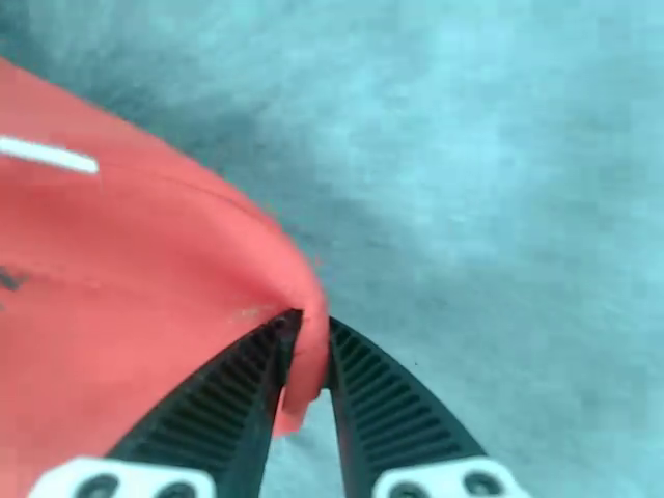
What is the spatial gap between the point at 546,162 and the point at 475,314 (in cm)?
5.5

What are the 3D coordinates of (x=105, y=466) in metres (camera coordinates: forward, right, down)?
(0.072, -0.036, 0.033)

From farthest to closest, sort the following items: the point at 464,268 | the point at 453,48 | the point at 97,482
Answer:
the point at 464,268 → the point at 453,48 → the point at 97,482

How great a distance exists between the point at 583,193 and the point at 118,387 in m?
0.156

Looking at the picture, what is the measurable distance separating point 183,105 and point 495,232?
0.103m

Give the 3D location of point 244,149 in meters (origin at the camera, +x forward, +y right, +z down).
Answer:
(0.136, -0.029, -0.029)

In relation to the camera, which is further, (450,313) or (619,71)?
(450,313)

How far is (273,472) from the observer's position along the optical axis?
178mm

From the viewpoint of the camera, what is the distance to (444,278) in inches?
6.17

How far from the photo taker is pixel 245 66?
0.128 m

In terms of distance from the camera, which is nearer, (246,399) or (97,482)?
(97,482)

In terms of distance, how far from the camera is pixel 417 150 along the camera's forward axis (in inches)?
5.53

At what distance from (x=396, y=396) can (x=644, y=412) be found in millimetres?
142

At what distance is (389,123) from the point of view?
0.137 meters

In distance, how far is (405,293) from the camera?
0.158 m

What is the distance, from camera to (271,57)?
0.128 m

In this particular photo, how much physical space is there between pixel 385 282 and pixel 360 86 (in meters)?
0.062

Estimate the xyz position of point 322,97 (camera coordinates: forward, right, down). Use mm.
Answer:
(133, -6, -43)

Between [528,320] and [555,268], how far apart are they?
0.81 inches

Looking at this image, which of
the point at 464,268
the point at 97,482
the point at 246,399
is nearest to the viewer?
the point at 97,482

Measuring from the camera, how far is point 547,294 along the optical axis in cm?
16.2

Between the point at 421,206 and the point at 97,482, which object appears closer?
the point at 97,482

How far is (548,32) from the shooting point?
13.0 cm
